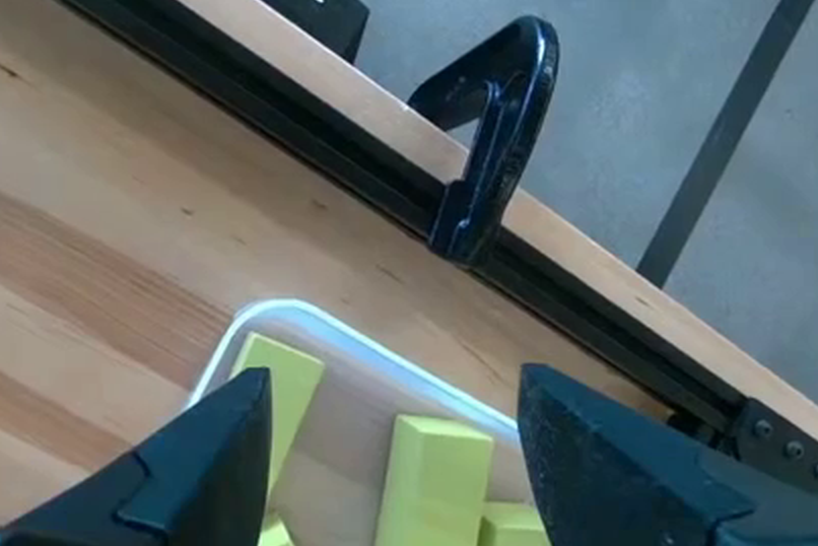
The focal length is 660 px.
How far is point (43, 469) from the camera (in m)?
0.240
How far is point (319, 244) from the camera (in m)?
0.265
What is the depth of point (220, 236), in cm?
25.5
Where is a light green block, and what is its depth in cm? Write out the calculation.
Position in the image: (441, 451)
Opposite edges: (382, 499), (480, 516)
Span in the image = sqrt((480 - 382)**2 + (516 - 499)**2) = 99 px
Real span ~ 3.9 cm
Depth = focal length * real span / span in the image = 660 * 3.9 / 99 = 26.0 cm
